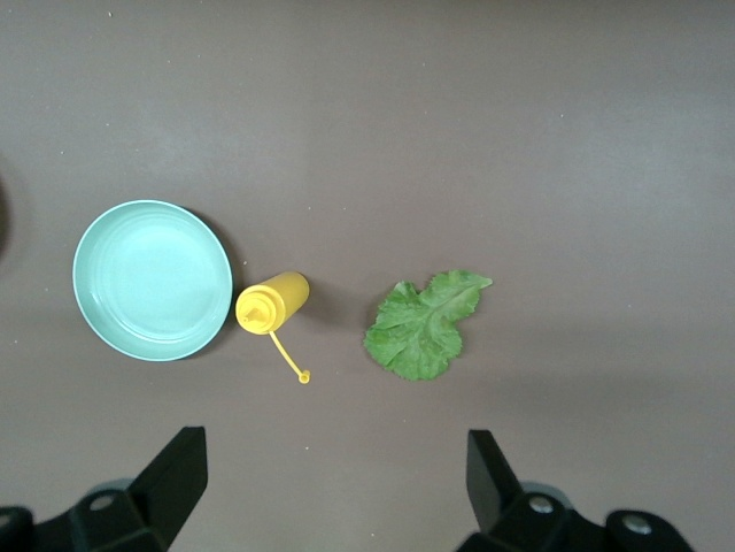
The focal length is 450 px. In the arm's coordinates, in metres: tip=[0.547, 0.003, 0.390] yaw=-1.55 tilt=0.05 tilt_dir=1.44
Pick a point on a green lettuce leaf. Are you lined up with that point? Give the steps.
Green lettuce leaf: pixel (415, 338)
Going straight down, the gripper lands at: (373, 291)
Offset right in the image ≈ 0.051 m
Offset up in the image ≈ -0.057 m
Image right, in the arm's axes = (cos(yaw), sin(yaw)) = (cos(-1.55), sin(-1.55)) = (0.021, -1.000)
Image up, in the arm's axes = (-sin(yaw), cos(yaw)) = (1.000, 0.021)
Move = offset right × image right + offset up × image up = 0.051 × (0.021, -1.000) + (-0.057) × (1.000, 0.021) = (-0.056, -0.052) m
New position = tip + move = (0.547, 0.003) + (-0.056, -0.052) = (0.491, -0.049) m
Distance to move = √((-0.056)² + (-0.052)²) = 0.076 m
Lined up (within 0.02 m)? 0.076 ≥ 0.02, so no
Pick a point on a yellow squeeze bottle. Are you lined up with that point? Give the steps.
Yellow squeeze bottle: pixel (267, 304)
Going straight down, the gripper lands at: (373, 291)
Offset right in the image ≈ -0.093 m
Offset up in the image ≈ 0.010 m, ignoring height (the point only appears below the landing spot because of the viewpoint)
Image right, in the arm's axes = (cos(yaw), sin(yaw)) = (cos(-1.55), sin(-1.55)) = (0.021, -1.000)
Image up, in the arm's axes = (-sin(yaw), cos(yaw)) = (1.000, 0.021)
Move = offset right × image right + offset up × image up = -0.093 × (0.021, -1.000) + 0.010 × (1.000, 0.021) = (0.008, 0.093) m
New position = tip + move = (0.547, 0.003) + (0.008, 0.093) = (0.555, 0.096) m
Distance to move = √(0.008² + 0.093²) = 0.093 m
Lined up (within 0.02 m)? 0.093 ≥ 0.02, so no
